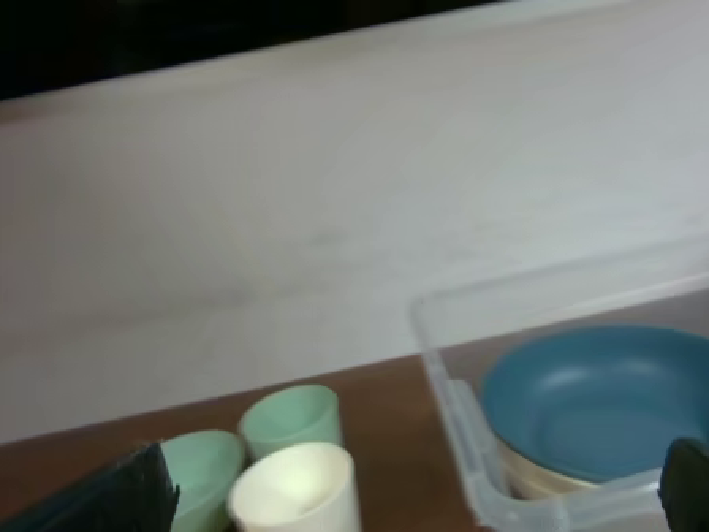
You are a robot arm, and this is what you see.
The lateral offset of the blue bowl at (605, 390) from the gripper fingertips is 15.7 cm to the right.
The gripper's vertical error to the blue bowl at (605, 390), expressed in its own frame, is 20.2 cm down.
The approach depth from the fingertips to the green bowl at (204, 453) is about 28.9 cm.
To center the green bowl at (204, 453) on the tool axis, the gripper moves 20.3 cm to the left and 27.8 cm down.
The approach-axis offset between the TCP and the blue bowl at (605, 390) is 28.7 cm.
